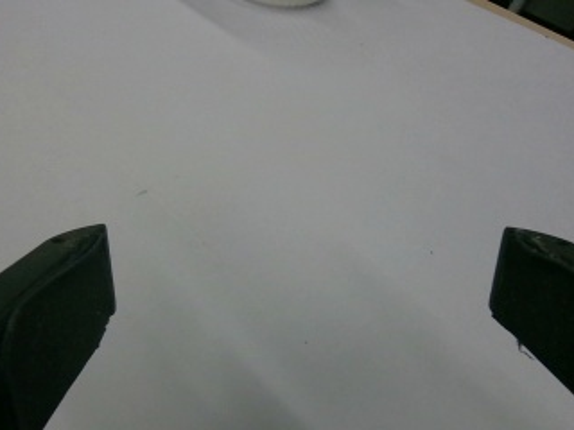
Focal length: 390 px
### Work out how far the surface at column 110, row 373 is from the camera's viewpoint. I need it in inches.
around 5.4 in

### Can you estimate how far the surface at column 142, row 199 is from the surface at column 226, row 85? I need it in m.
around 0.104 m

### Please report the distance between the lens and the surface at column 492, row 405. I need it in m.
around 0.157 m

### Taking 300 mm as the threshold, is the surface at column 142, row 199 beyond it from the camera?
no

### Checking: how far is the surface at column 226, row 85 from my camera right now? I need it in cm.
around 24.9 cm

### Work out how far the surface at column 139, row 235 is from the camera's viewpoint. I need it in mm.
around 174 mm

